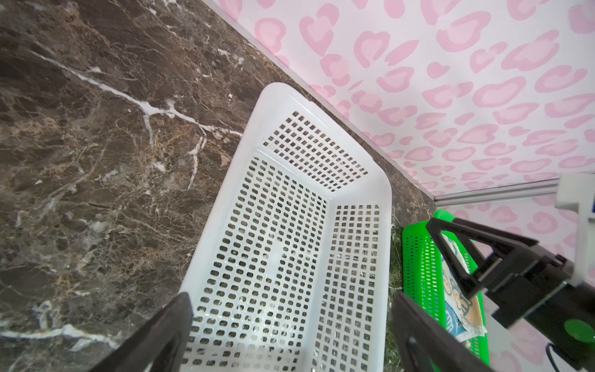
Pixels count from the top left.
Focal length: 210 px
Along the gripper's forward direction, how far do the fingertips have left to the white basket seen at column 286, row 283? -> 0.163 meters
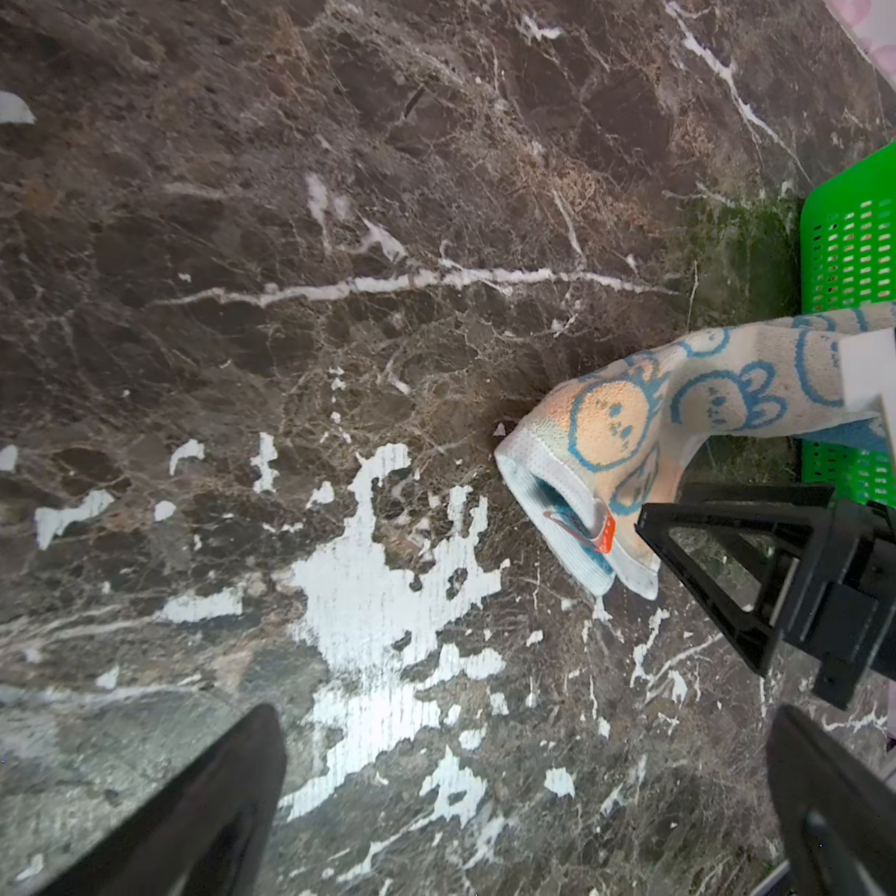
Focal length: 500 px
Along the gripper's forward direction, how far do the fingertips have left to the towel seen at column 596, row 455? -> 0.150 meters
